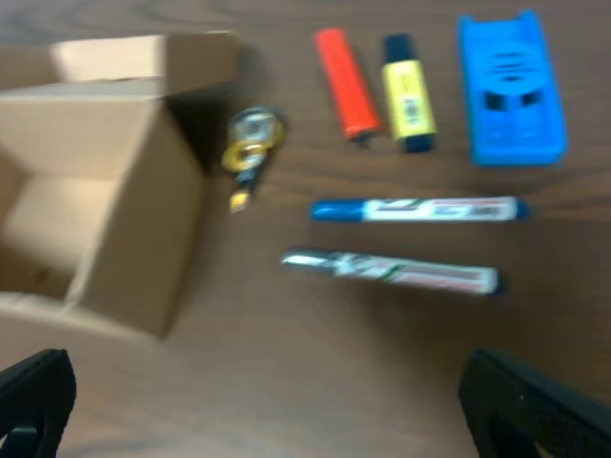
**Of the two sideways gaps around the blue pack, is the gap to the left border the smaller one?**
no

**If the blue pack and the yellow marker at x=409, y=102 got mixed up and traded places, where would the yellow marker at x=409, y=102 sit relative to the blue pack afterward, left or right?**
right

